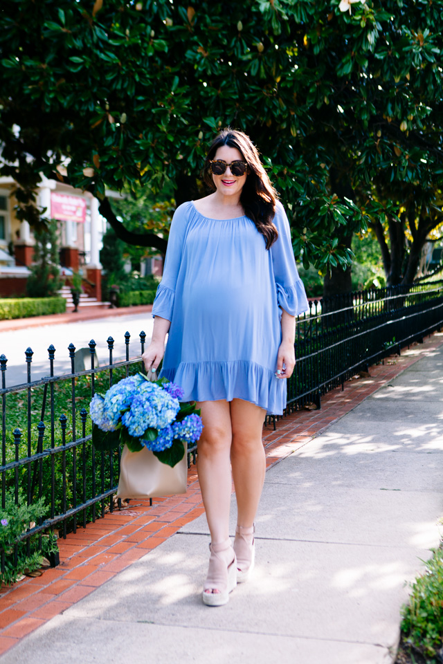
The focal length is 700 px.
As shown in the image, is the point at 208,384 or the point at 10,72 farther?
the point at 10,72

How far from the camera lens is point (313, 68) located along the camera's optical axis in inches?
273

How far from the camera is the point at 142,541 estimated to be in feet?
12.5

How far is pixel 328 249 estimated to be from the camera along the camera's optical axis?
21.1 ft

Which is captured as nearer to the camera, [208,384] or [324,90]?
[208,384]

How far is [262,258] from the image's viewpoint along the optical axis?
10.3 feet

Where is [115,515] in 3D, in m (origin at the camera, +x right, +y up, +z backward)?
(-0.66, -1.15, -4.36)

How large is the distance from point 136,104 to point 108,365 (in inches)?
123

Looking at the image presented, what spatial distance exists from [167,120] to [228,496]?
407 centimetres

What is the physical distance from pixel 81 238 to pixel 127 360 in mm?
33967

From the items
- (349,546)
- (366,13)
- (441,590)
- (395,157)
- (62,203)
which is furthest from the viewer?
(62,203)

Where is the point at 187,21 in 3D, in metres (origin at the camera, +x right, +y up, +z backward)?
(-0.30, 2.80, -6.30)

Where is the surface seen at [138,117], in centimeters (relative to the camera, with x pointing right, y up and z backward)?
(-79, 204, -664)

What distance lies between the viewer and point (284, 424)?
6.86 m

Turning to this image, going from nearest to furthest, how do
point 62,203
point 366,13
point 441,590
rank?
point 441,590 < point 366,13 < point 62,203

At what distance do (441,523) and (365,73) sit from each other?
5.07 meters

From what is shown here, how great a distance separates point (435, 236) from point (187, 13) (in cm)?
1786

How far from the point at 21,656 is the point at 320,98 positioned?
5.49 m

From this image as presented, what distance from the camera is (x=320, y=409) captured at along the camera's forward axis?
7.60 metres

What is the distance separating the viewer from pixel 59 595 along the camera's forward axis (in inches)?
125

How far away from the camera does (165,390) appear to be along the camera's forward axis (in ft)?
9.37

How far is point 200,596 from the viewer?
3.07 m
